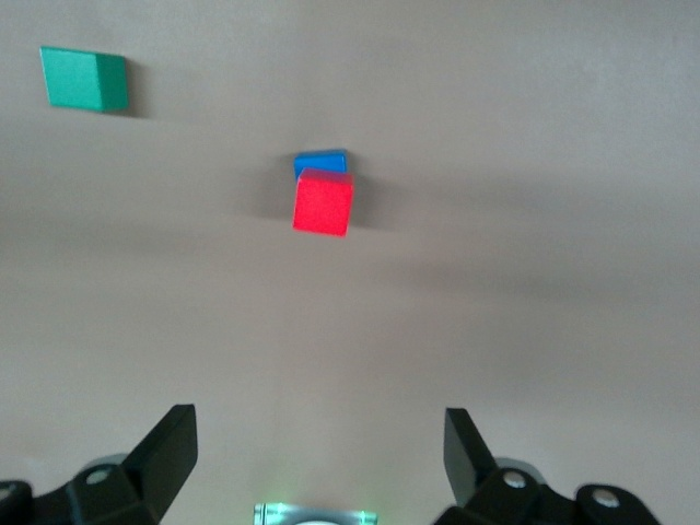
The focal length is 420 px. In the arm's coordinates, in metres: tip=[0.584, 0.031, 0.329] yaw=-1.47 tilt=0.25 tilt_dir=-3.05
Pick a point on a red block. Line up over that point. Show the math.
Red block: pixel (324, 191)
Spot straight below the gripper: (338, 236)
Offset right in the image ≈ -0.012 m
Offset up in the image ≈ 0.041 m
Image right, in the arm's axes = (cos(yaw), sin(yaw)) = (cos(-1.47), sin(-1.47)) = (0.101, -0.995)
Image up, in the arm's axes = (-sin(yaw), cos(yaw)) = (0.995, 0.101)
Move = offset right × image right + offset up × image up = -0.012 × (0.101, -0.995) + 0.041 × (0.995, 0.101) = (0.040, 0.016) m
New position = tip + move = (0.584, 0.031) + (0.040, 0.016) = (0.624, 0.047) m
Distance to move = √(0.040² + 0.016²) = 0.043 m
Already lined up (within 0.02 m)? 0.043 ≥ 0.02, so no
